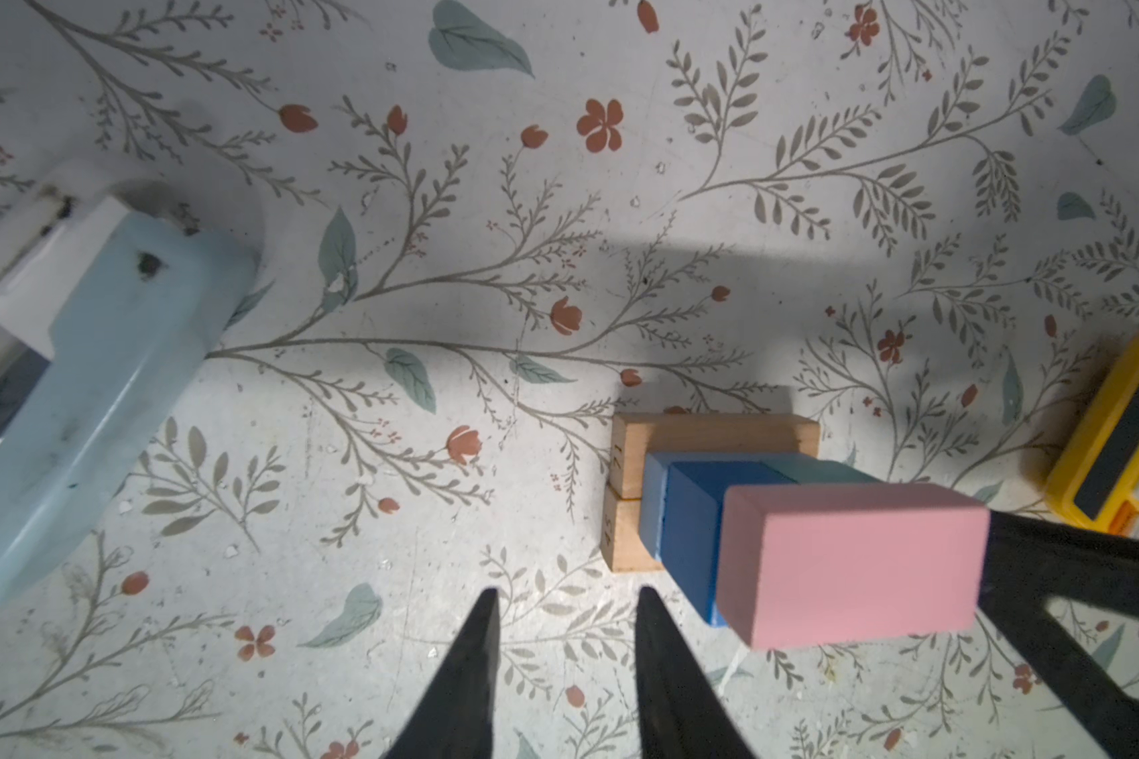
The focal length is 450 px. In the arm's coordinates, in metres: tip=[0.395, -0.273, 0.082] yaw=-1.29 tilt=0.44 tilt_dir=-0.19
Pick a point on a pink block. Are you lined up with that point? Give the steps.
Pink block: pixel (848, 566)
Spot straight below the gripper: (521, 496)
Gap right in the image ~ 0.063 m
Gap up in the image ~ 0.007 m, after correcting for the viewing angle (in raw pixels, the point is below the landing spot)
Image right, in the arm's axes = (cos(yaw), sin(yaw)) = (cos(-1.29), sin(-1.29)) = (0.277, -0.961)
Image up, in the arm's axes = (-sin(yaw), cos(yaw)) = (0.961, 0.277)
Move = gap right * image right + gap up * image up = 0.063 * (0.277, -0.961) + 0.007 * (0.961, 0.277) = (0.024, -0.059) m
Goal = tip + move = (0.395, -0.273) + (0.024, -0.059) = (0.419, -0.332) m
Distance to move = sqrt(0.024**2 + (-0.059)**2) = 0.064 m
Lined up (within 0.02 m)? 0.064 >= 0.02, so no
